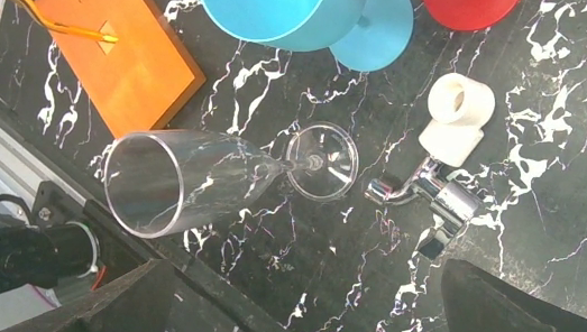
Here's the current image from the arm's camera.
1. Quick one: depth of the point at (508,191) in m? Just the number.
0.356
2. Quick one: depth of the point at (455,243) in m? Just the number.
0.376
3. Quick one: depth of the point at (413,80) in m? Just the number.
0.386
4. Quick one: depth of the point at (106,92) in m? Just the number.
0.517
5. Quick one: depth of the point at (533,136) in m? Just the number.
0.347
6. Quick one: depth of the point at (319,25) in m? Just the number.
0.258
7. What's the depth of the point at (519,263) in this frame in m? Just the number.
0.355
